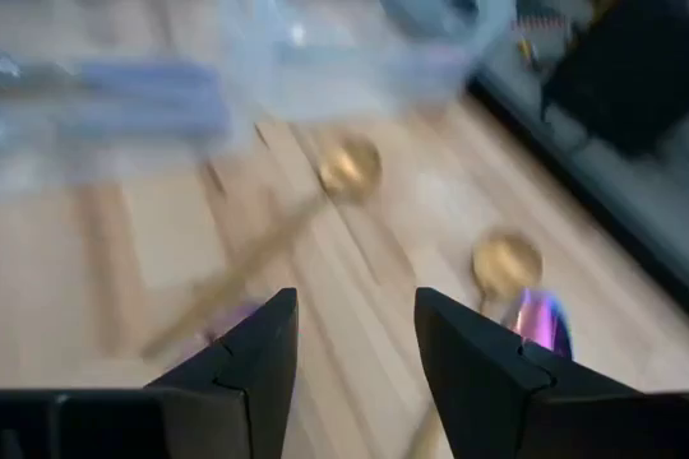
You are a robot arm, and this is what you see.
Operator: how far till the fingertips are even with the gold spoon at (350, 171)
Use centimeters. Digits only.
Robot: 15.8
